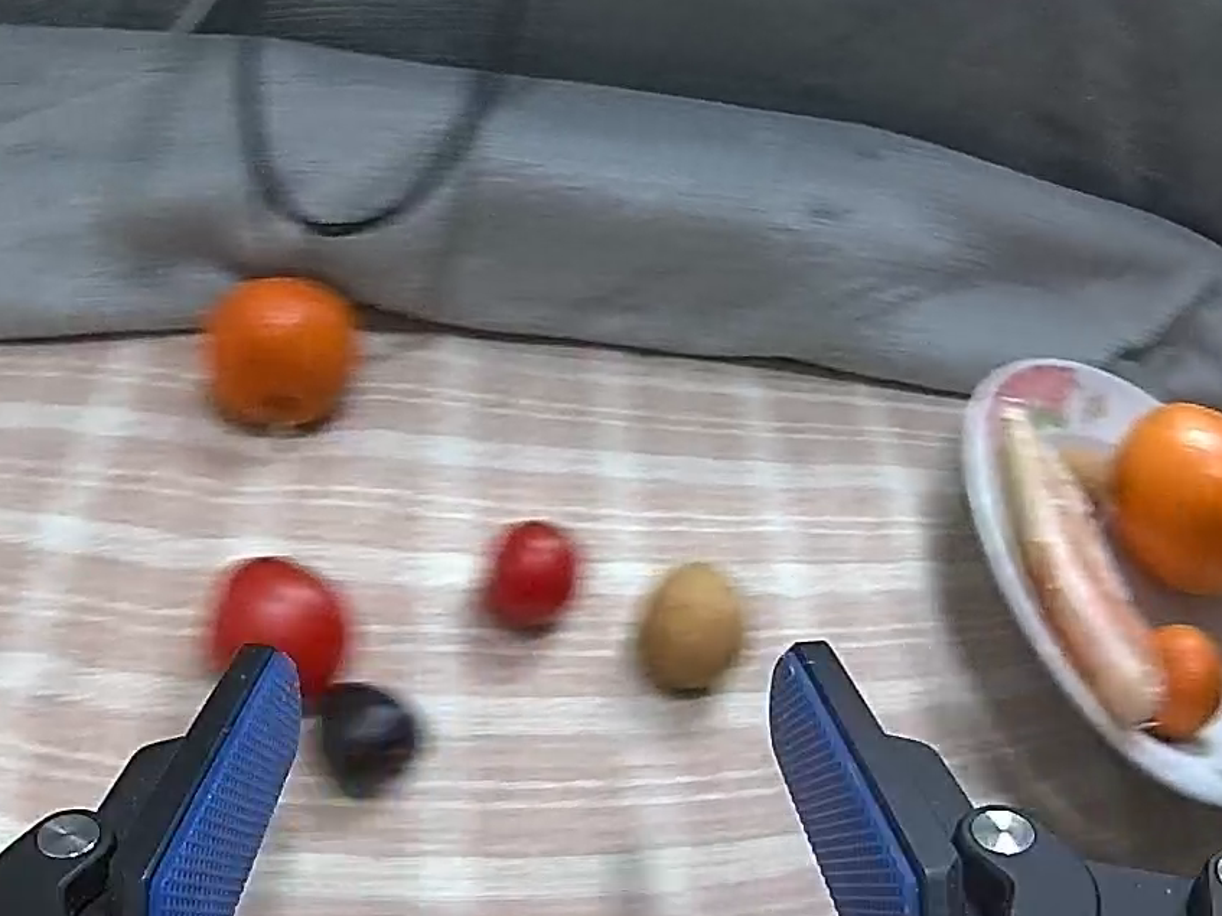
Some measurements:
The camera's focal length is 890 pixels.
**Question:** Which would be the incorrect pick if the instruction was 'take the one on the left in this view', the mandarin @ (280, 351) or the brown fruit @ (691, 628)?
**Answer:** the brown fruit

**Question:** In image terms, which way, left or right, should the gripper shift to go from the mandarin @ (280, 351) over to the brown fruit @ (691, 628)?
**Answer:** right

